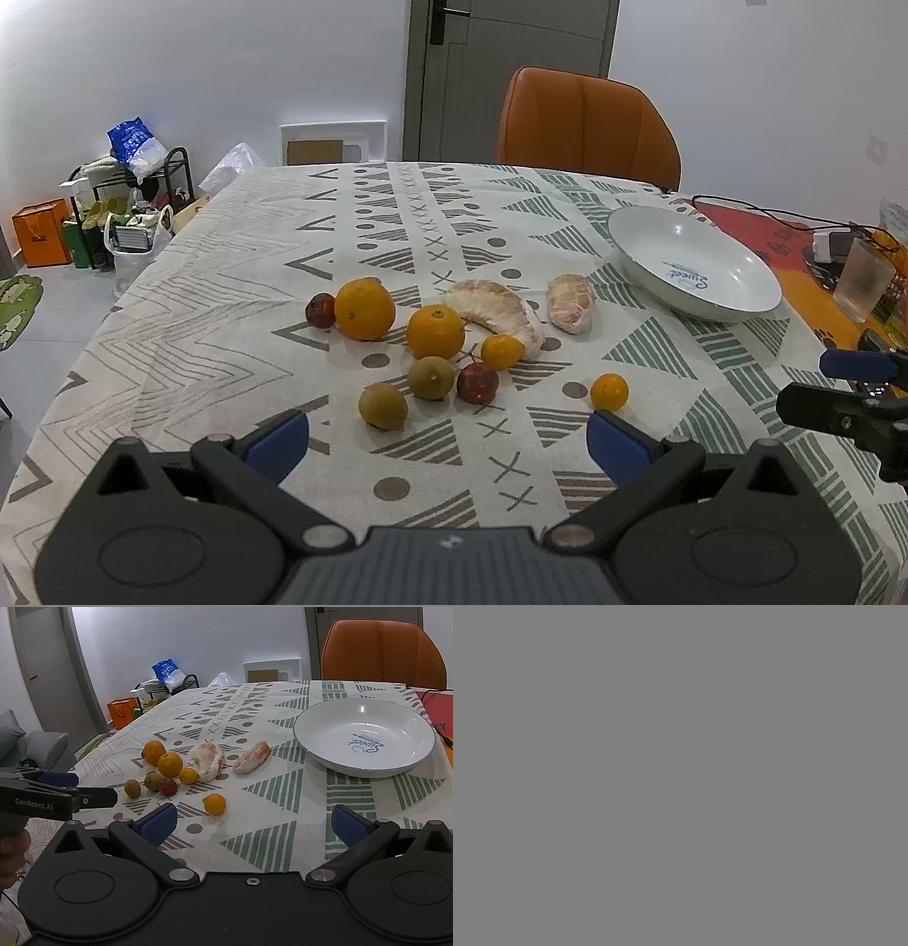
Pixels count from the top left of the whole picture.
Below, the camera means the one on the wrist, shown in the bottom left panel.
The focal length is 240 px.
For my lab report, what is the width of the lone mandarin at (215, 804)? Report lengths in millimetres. 26
